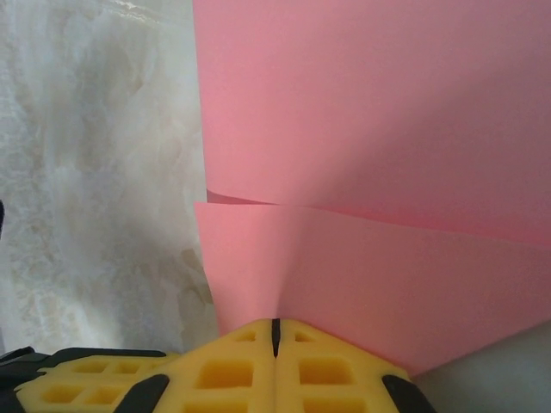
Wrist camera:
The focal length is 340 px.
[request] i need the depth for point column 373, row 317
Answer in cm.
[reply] about 7.4 cm
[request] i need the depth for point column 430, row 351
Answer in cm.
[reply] about 6.7 cm
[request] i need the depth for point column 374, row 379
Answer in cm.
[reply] about 6.2 cm
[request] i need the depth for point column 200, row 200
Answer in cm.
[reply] about 11.3 cm
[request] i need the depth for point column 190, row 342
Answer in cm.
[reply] about 13.0 cm
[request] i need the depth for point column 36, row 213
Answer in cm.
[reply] about 25.5 cm
